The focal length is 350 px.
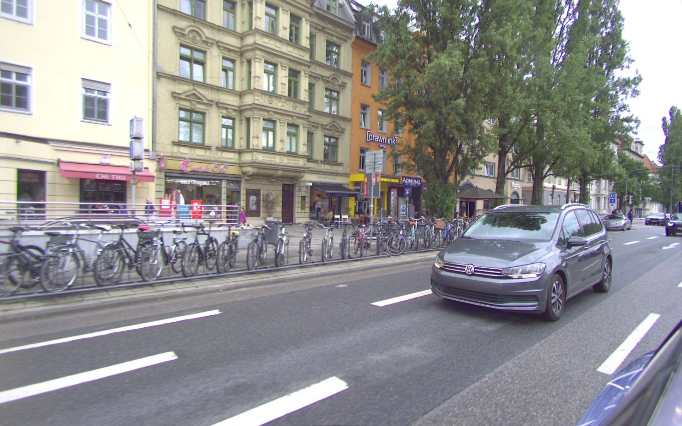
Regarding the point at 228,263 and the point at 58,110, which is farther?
the point at 58,110

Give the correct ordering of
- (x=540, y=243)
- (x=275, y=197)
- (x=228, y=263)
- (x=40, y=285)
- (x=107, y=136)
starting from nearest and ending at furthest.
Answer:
1. (x=540, y=243)
2. (x=40, y=285)
3. (x=228, y=263)
4. (x=107, y=136)
5. (x=275, y=197)

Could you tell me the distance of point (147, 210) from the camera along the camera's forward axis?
52.5ft

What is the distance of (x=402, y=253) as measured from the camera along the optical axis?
37.5ft

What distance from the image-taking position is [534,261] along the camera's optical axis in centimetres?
472

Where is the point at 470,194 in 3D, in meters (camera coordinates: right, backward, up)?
(9.07, -23.83, 0.93)

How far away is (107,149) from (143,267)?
512 inches

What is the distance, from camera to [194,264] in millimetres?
8063

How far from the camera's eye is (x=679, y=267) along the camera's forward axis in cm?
952

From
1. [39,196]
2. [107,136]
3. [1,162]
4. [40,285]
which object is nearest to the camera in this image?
[40,285]

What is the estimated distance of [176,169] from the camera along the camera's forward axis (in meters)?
18.7

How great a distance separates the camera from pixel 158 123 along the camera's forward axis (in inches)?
716

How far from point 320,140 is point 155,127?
1063 centimetres

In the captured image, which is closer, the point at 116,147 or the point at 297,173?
the point at 116,147

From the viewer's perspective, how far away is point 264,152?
20755mm

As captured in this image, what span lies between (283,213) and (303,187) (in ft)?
7.18

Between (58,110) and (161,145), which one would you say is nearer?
(58,110)

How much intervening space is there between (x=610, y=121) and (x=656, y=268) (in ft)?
108

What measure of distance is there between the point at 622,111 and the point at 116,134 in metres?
43.5

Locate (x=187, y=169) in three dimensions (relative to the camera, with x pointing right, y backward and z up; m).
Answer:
(-8.04, -18.94, 2.02)

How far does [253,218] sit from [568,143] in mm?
22094

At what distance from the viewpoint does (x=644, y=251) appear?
13.6 metres

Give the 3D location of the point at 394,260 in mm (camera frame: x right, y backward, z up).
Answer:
(1686, -10205, -1438)
